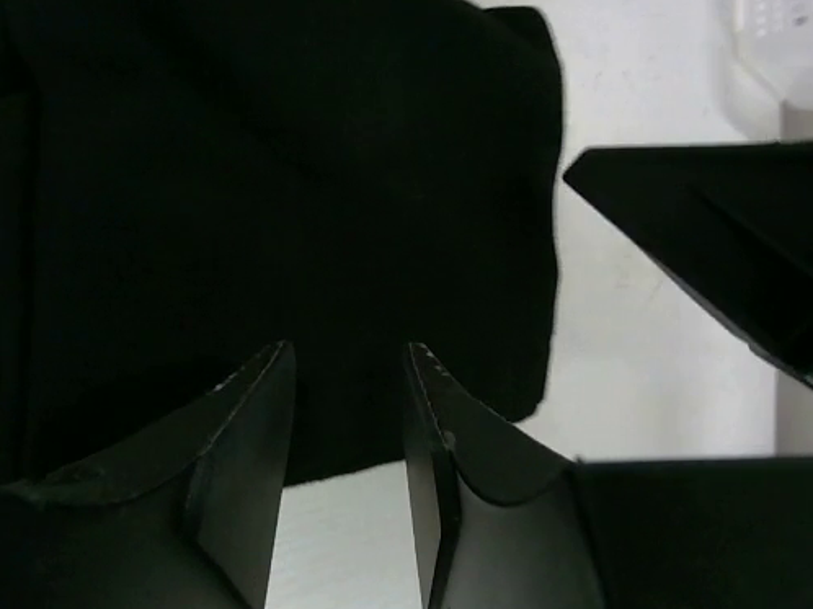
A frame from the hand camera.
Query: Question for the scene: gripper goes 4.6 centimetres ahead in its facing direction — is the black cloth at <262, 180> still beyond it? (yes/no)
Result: Yes.
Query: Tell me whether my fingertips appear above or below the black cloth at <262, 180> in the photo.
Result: Below.
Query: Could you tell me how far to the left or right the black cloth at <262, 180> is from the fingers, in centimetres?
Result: 2.5 centimetres left.
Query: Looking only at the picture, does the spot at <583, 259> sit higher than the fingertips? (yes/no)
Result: Yes.
